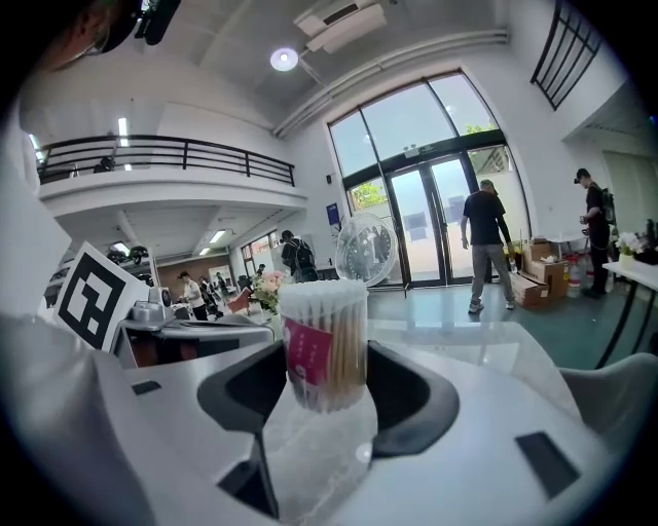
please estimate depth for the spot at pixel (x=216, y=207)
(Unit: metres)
2.666 m from the camera.
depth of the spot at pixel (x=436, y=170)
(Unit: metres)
2.257 m from the camera.
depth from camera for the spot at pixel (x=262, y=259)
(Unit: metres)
About 5.355 m from the camera.
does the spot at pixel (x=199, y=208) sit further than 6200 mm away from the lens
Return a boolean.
false
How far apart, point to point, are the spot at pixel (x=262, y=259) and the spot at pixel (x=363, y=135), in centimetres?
The distance is about 485.4 cm.
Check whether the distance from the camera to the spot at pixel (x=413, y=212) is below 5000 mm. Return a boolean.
true
